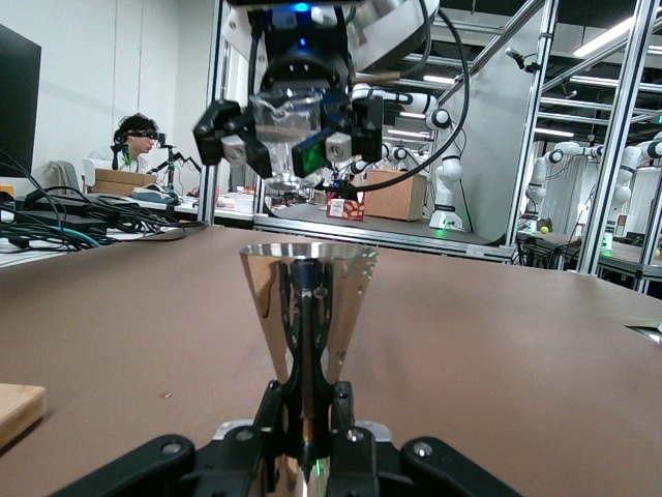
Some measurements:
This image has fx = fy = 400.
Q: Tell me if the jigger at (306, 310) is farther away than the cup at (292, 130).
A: no
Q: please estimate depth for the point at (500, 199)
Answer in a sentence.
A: It's 2.041 meters away.
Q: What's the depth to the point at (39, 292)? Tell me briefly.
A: Roughly 0.465 meters from the viewpoint.
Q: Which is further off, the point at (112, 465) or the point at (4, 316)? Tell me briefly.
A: The point at (4, 316), I'd say.
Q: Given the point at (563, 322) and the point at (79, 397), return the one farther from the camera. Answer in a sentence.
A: The more distant is the point at (563, 322).
